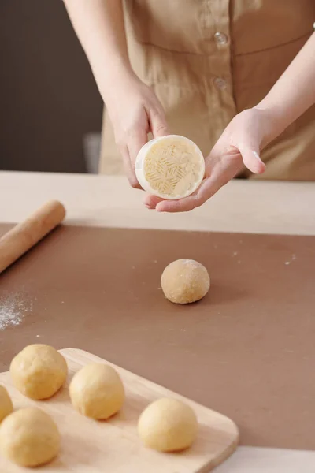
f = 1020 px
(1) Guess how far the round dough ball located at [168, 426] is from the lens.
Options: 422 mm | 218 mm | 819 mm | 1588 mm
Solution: 819 mm
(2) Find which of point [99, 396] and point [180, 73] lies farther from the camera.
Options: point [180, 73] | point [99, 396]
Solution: point [180, 73]
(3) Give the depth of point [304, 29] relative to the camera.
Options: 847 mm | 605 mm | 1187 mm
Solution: 1187 mm
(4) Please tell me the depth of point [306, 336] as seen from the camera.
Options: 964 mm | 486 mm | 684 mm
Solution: 964 mm
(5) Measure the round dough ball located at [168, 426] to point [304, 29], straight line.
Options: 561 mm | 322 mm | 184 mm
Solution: 561 mm
